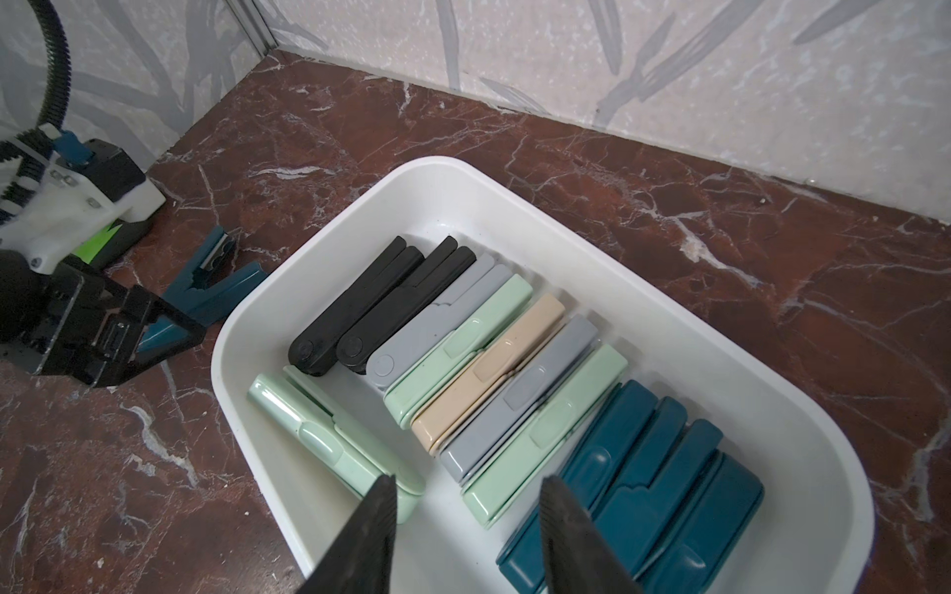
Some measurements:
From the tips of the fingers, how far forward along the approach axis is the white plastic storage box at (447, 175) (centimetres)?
25.2
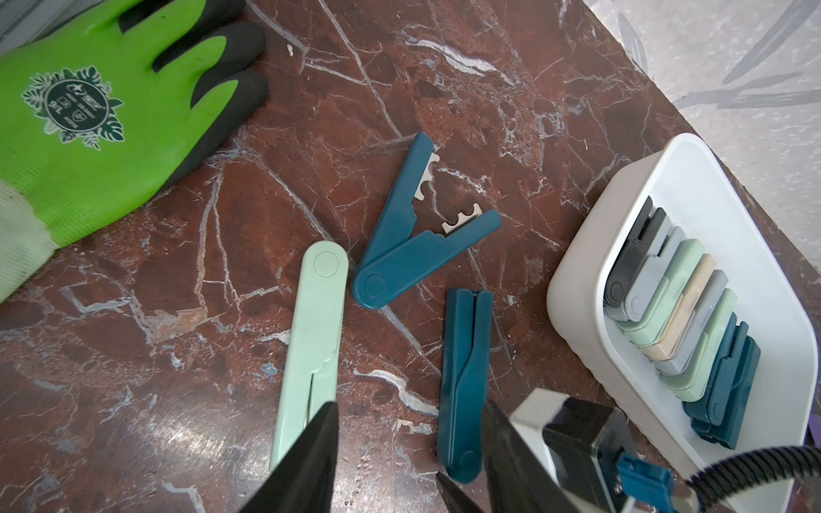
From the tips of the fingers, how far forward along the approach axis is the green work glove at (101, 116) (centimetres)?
12.1
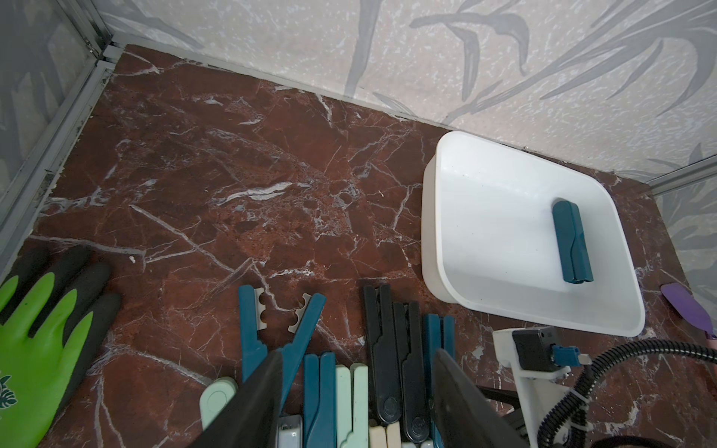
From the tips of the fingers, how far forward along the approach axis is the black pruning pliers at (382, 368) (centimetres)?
12.6
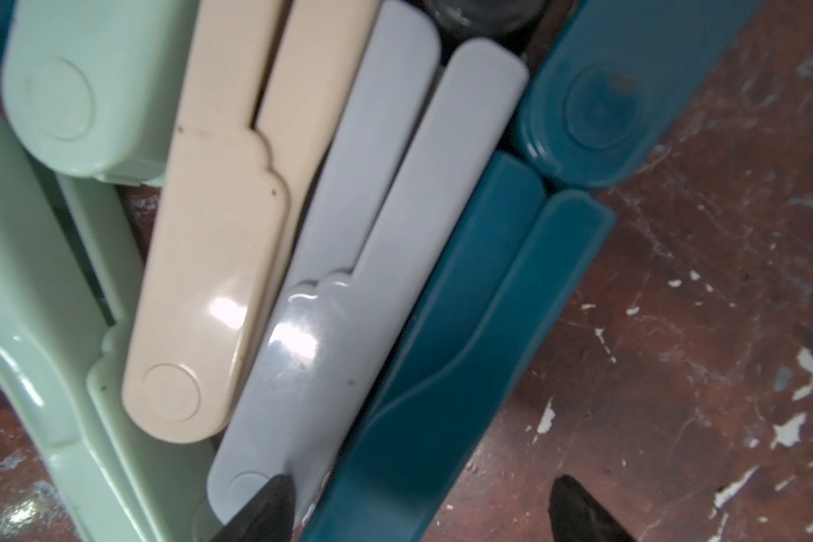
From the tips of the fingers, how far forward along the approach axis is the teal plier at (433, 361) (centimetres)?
0.9
